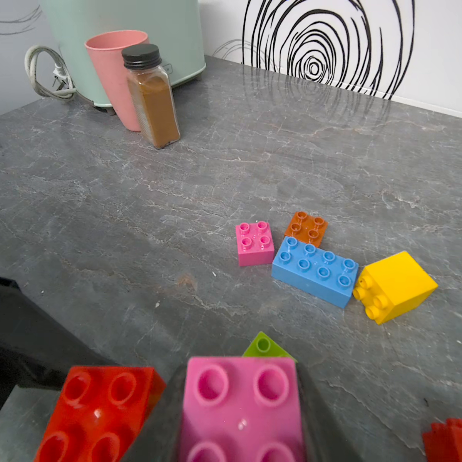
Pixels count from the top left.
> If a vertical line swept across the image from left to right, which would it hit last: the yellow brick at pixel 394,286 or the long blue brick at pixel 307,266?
The yellow brick
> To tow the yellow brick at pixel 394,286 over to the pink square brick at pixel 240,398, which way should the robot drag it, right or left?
Left
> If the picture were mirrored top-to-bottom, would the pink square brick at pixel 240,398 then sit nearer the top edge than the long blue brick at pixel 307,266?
Yes
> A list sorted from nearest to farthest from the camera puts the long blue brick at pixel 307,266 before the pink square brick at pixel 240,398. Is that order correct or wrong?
Wrong
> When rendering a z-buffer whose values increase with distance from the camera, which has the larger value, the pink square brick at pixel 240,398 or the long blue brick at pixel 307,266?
The long blue brick
